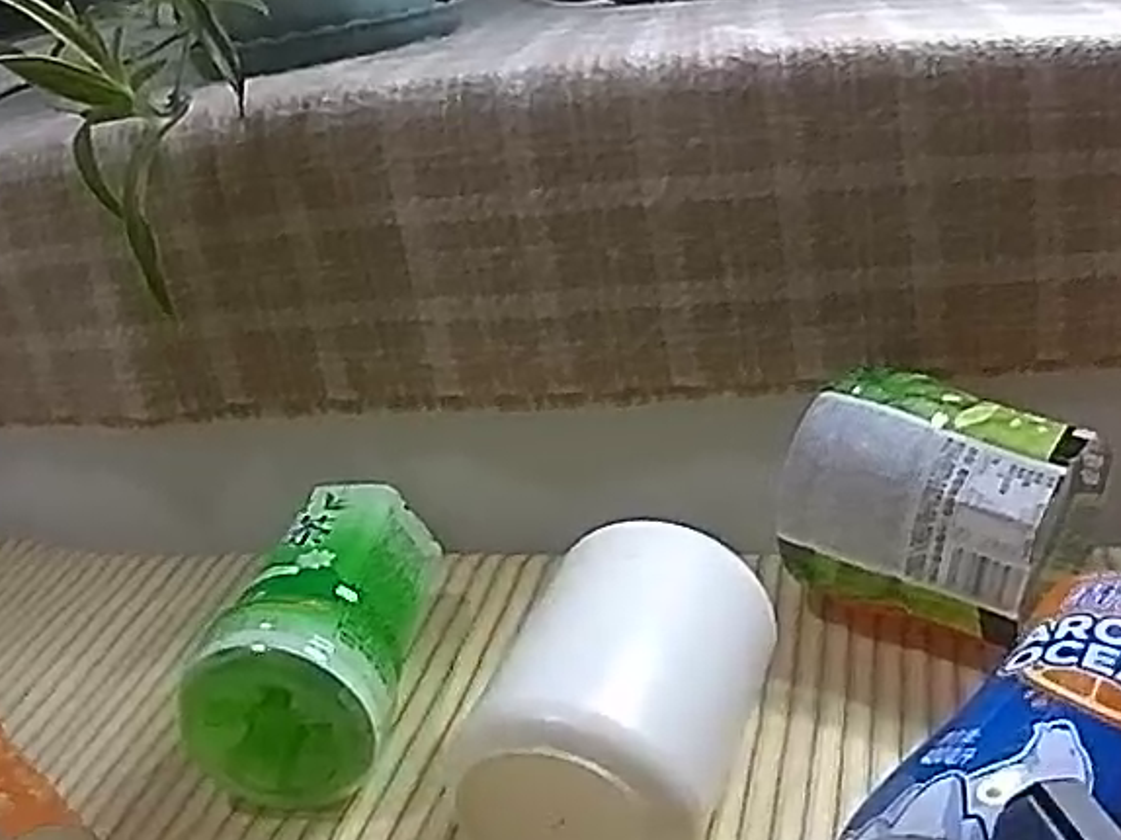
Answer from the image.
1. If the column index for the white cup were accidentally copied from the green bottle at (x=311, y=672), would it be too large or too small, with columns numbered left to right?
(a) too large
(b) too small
b
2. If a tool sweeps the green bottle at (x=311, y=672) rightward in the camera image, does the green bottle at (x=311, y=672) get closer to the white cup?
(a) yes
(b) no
a
